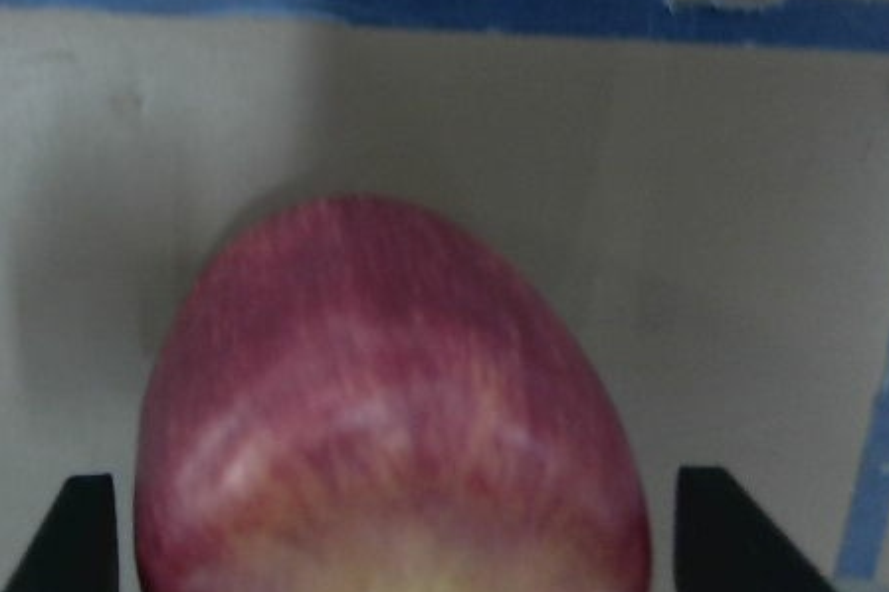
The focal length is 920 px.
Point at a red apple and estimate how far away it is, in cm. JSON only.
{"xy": [385, 450], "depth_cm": 11.0}
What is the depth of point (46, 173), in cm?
15.8
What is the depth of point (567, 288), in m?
0.175
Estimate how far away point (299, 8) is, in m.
0.155
